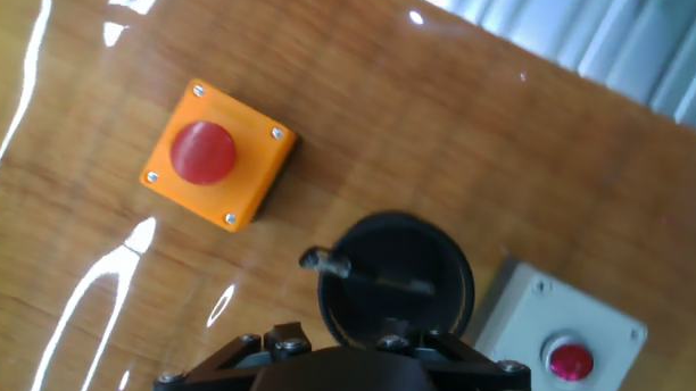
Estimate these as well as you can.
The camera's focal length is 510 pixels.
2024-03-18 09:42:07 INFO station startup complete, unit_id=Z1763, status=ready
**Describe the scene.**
A gripper at the bottom edge looks down on a shiny, wood-patterned surface. An orange box with a red button is at the left, a round black object with a short dark stick-like part is near the middle, and a pale grey box with a pinkish-red button is at the lower right. Something silvery and ridged fills the top right corner.

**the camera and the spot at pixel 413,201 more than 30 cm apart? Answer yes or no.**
yes

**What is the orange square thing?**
A push-button box

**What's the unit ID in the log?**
Z1763

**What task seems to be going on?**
The gripper may be about to press a button or handle the round black object, but it isn't clear which.

